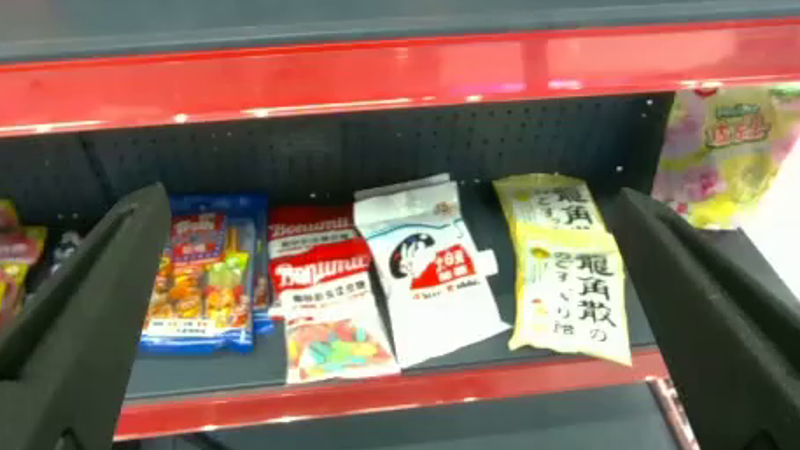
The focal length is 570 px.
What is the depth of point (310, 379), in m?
0.626
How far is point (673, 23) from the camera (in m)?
0.345
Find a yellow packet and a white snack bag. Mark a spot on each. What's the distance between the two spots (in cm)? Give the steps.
Yellow packet: at (571, 319), depth: about 65.5 cm
White snack bag: at (412, 228), depth: about 71.2 cm
Difference in the image plane: about 20.5 cm
Depth difference = 71.2 - 65.5 = 5.7 cm
Total distance = sqrt(difference in the image plane^2 + depth difference^2) = sqrt(20.5^2 + 5.7^2) = 21.3 cm
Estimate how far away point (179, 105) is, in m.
0.336
